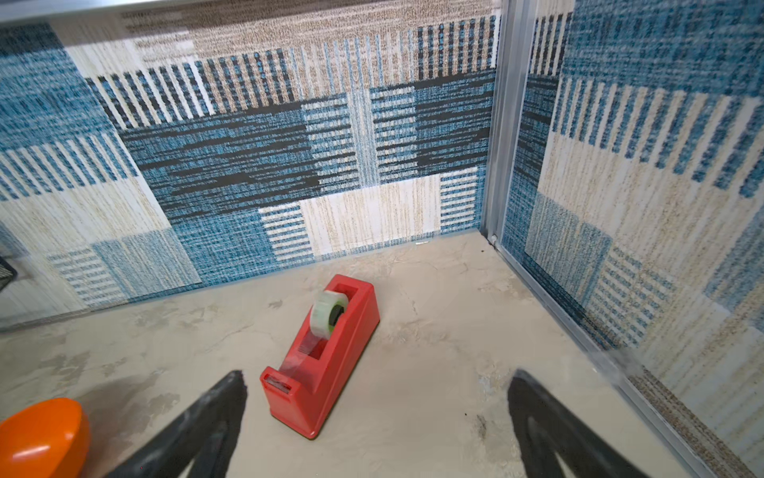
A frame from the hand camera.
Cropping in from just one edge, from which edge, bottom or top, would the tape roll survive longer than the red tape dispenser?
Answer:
Bottom
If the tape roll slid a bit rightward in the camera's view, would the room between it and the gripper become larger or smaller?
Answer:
Smaller
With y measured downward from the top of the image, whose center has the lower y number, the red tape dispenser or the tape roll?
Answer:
The tape roll
